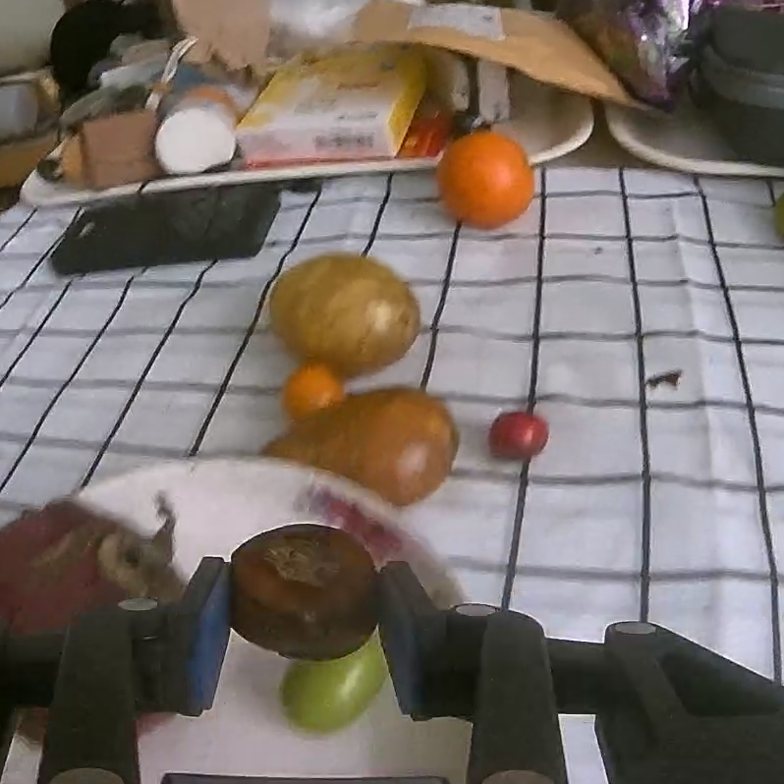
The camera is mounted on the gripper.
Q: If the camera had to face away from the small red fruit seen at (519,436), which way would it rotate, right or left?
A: left
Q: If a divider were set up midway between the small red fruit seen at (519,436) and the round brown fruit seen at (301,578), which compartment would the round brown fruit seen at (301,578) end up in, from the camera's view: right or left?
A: left
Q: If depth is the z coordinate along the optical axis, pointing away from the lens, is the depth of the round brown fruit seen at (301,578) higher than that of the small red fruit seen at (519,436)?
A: no
